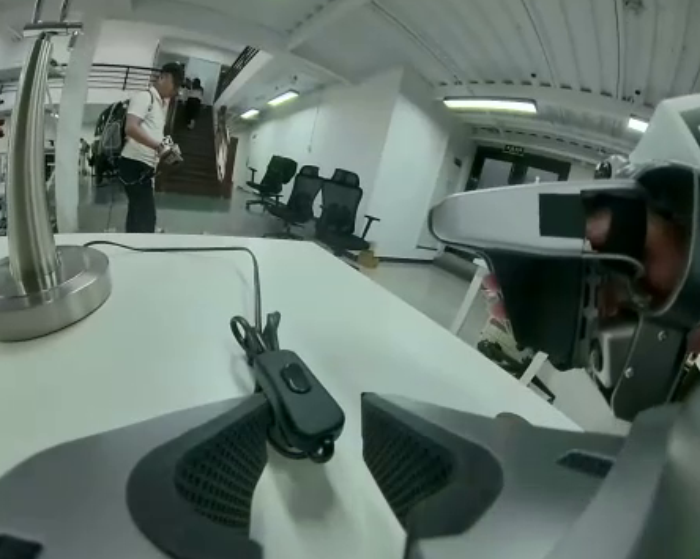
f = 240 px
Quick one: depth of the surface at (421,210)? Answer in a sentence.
From where the picture was taken, the surface at (421,210) is about 3948 mm away.
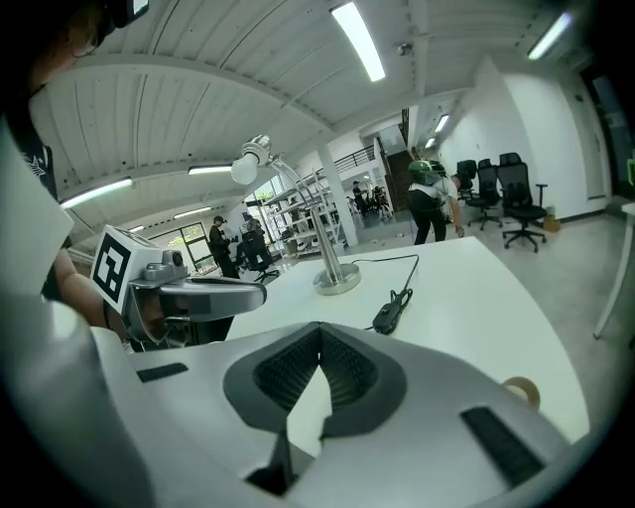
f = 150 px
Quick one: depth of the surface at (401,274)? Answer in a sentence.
From where the picture was taken, the surface at (401,274) is about 367 mm away.
